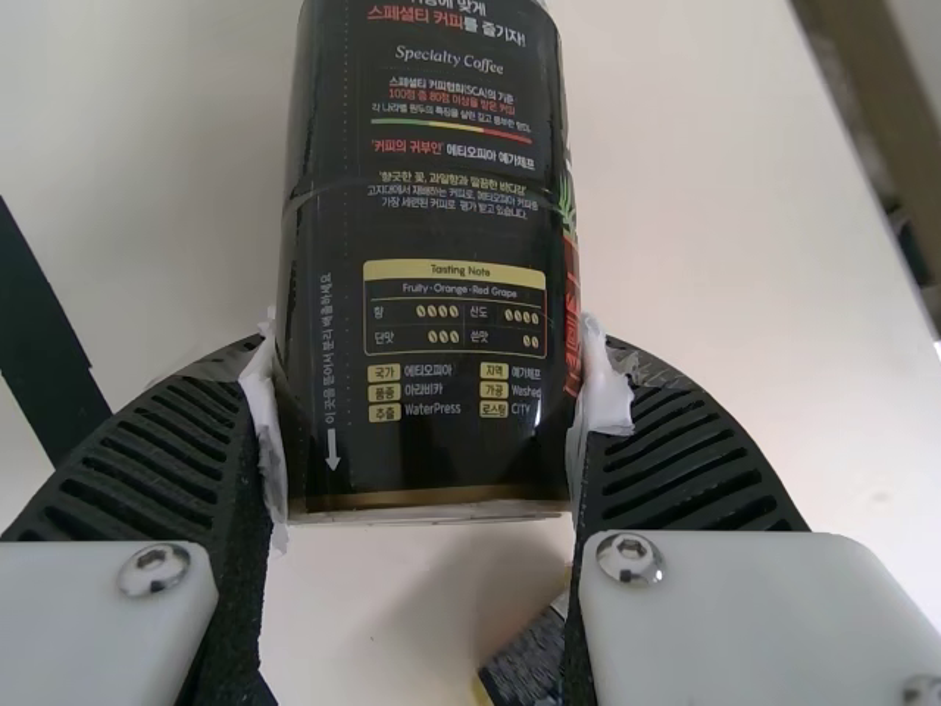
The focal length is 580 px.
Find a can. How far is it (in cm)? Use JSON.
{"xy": [430, 378], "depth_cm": 9.2}
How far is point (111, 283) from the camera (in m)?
0.165
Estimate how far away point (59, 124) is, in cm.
16.3
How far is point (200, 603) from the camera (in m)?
0.060
